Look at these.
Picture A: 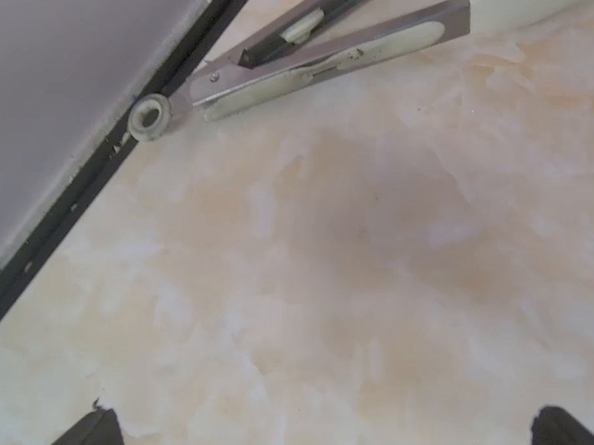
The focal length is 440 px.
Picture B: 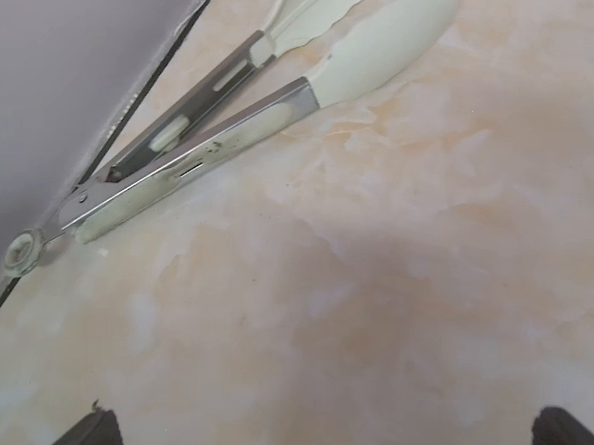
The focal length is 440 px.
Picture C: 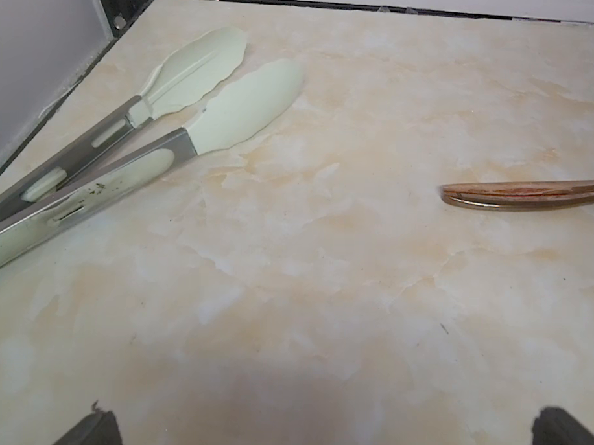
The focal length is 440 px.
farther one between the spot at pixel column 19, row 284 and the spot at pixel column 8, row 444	the spot at pixel column 19, row 284
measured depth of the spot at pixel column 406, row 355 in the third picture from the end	18.2cm
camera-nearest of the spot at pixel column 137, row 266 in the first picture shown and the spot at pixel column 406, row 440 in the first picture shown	the spot at pixel column 406, row 440 in the first picture shown
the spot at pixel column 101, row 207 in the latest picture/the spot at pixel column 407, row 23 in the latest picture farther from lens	the spot at pixel column 407, row 23 in the latest picture
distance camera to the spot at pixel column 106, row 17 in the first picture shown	25.8cm
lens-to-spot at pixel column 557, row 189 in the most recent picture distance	23.7cm
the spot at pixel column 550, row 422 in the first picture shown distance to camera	8.9cm
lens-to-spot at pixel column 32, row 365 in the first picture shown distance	21.3cm
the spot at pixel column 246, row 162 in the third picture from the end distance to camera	21.7cm
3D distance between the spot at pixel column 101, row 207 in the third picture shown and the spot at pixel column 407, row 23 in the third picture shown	27.7cm
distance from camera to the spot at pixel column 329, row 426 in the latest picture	17.6cm
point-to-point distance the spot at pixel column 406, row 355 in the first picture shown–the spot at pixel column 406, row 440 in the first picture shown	2.9cm
